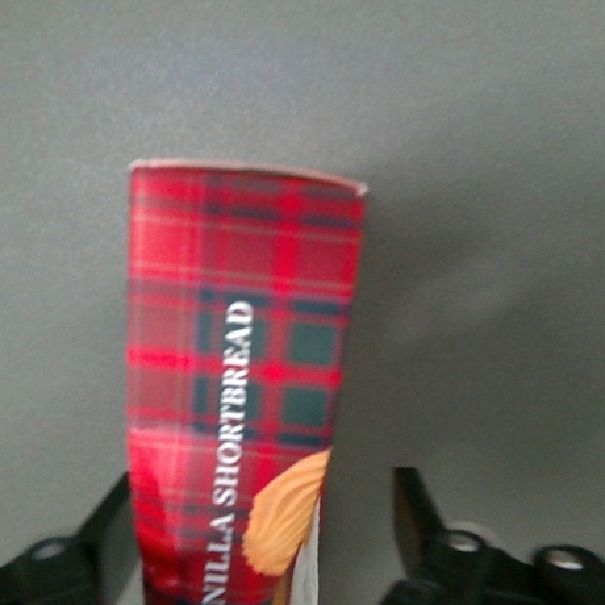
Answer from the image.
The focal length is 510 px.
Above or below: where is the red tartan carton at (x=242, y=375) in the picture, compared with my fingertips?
above
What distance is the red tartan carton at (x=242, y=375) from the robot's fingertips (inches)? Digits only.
3.3
